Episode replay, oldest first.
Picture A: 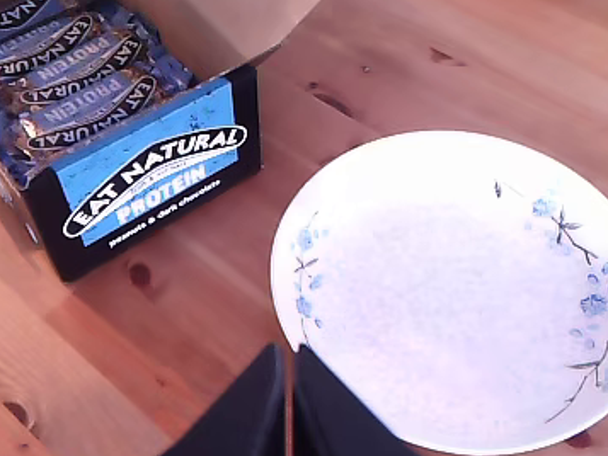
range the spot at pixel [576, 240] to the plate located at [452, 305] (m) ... 0.080
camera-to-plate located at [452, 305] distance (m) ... 0.423
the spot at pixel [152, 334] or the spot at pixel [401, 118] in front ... spot at pixel [152, 334]
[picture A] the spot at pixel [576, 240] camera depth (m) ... 0.436
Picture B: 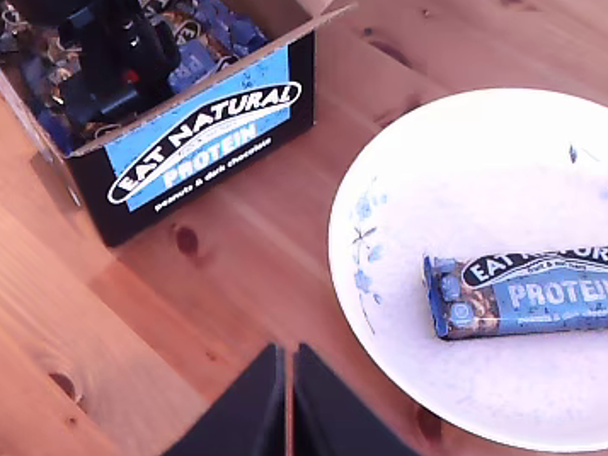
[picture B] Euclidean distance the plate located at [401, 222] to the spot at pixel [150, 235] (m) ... 0.137
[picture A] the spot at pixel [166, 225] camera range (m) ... 0.458
